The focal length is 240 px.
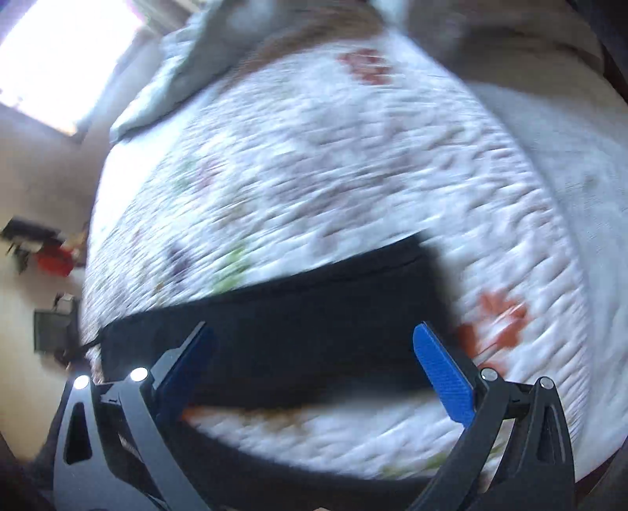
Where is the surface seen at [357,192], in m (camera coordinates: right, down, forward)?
(0.037, -0.058, 0.206)

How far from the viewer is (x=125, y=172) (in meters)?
0.756

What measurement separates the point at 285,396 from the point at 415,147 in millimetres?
255

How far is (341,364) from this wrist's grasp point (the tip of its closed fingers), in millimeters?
71

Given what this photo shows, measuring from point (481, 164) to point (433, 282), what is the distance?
4.27 inches

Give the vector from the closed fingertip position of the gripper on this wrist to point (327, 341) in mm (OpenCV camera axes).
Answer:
(9, 32, 57)

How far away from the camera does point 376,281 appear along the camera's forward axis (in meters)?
0.180

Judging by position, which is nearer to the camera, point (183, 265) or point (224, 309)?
point (224, 309)

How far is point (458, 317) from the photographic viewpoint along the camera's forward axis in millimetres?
144

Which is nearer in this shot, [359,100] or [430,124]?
[430,124]

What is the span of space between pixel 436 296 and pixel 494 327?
0.051m

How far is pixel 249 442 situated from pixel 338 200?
0.275 metres

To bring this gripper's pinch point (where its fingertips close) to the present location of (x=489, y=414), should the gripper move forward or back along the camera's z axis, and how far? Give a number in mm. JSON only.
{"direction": "back", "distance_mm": 84}

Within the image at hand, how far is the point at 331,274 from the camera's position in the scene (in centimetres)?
19.9

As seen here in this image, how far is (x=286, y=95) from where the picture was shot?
11.23 inches

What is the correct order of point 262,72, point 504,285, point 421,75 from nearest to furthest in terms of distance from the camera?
point 504,285, point 421,75, point 262,72

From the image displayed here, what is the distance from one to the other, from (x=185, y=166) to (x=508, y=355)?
1.719ft

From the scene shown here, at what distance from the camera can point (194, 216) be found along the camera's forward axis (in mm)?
320

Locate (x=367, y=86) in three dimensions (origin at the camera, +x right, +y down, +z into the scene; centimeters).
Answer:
(6.0, -19.8, 22.2)

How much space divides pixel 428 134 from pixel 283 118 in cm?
18.9

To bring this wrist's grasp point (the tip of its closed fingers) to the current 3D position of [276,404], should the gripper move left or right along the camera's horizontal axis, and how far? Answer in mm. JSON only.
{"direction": "left", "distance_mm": 38}

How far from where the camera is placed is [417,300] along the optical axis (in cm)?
16.2

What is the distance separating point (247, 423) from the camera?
207 millimetres

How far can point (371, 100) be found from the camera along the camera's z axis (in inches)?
8.50

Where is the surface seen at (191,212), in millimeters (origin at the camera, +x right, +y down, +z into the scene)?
(-191, -70, 329)

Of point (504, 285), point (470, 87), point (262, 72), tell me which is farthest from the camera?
point (262, 72)

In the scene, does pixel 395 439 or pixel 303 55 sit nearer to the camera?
pixel 395 439
